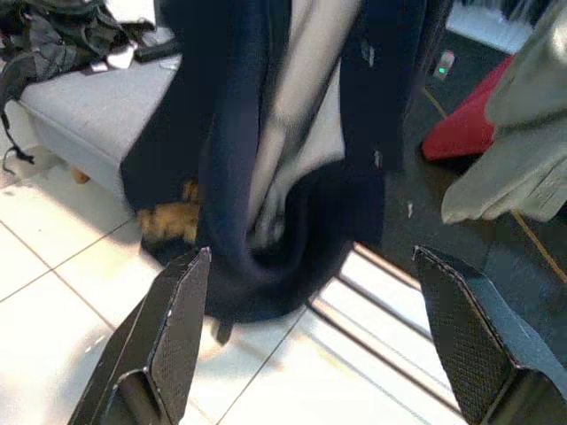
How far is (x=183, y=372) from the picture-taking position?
0.262ft

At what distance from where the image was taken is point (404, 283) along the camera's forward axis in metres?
1.05

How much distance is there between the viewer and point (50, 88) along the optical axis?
2.673ft

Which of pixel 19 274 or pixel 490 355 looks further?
pixel 19 274

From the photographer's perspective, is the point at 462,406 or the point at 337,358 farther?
the point at 337,358

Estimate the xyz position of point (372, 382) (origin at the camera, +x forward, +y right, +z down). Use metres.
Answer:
(0.846, 0.208, 0.413)

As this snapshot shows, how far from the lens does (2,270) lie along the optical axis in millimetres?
865

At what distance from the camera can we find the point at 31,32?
81.0cm

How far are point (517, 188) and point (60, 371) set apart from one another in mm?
881

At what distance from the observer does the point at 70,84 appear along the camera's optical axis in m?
0.83

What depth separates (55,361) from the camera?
759mm

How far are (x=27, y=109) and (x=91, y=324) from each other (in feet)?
1.72

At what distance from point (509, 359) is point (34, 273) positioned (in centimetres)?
105.1

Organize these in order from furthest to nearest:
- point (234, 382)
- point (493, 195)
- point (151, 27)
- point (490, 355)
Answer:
point (151, 27), point (234, 382), point (493, 195), point (490, 355)

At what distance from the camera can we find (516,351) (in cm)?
6.7

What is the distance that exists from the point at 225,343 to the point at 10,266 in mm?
563

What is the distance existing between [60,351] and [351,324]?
0.68 m

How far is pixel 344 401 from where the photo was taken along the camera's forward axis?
0.81m

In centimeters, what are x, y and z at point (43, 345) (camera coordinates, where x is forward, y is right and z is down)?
(77.3, -52.1, 30.0)

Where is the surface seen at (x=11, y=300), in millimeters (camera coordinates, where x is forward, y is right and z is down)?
(823, -629, 215)

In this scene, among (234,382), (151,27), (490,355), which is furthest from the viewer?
(151,27)

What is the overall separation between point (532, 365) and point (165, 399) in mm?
70

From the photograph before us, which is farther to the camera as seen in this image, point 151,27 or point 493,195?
point 151,27
